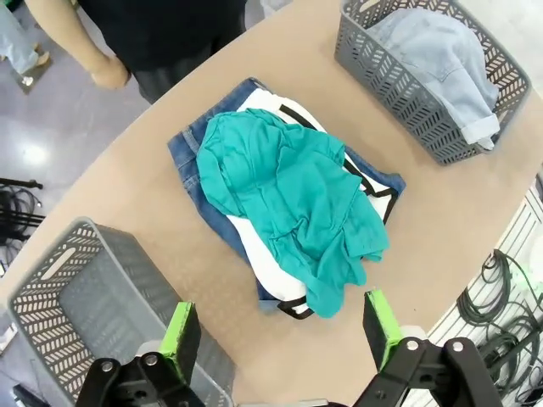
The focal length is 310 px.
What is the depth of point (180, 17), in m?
0.490
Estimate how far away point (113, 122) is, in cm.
137.4
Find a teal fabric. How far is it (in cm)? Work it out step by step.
Pixel: (270, 171)
Endpoints: (220, 114), (360, 261)
Size in pixels = sqrt((360 - 220)**2 + (261 - 114)**2) = 203 px
Actual size ~ 27.4 cm
Distance = focal length * actual size / size in pixels = 310 * 27.4 / 203 = 41.8 cm
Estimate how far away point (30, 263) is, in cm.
44.4
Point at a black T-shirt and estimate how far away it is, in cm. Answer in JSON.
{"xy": [149, 33], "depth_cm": 49.4}
